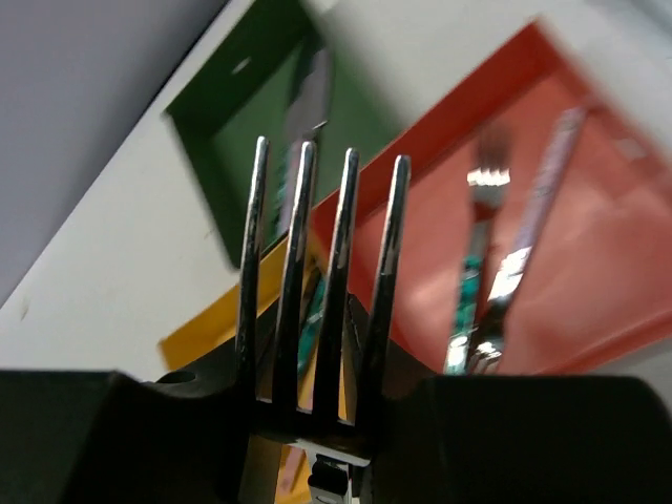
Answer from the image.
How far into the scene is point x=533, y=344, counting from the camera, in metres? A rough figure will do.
0.28

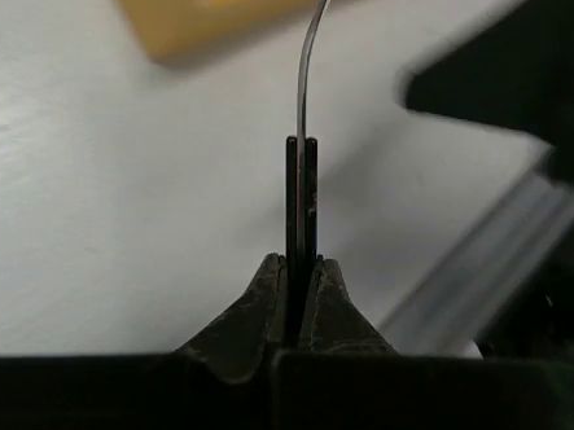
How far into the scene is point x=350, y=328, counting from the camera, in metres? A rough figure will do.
0.09

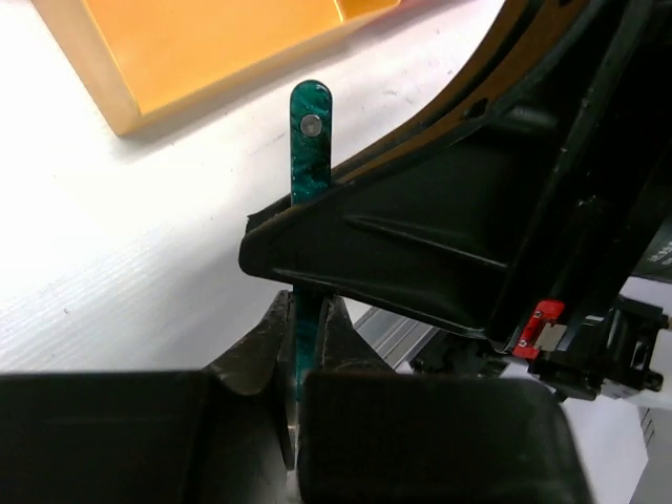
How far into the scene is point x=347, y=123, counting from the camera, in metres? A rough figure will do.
0.32

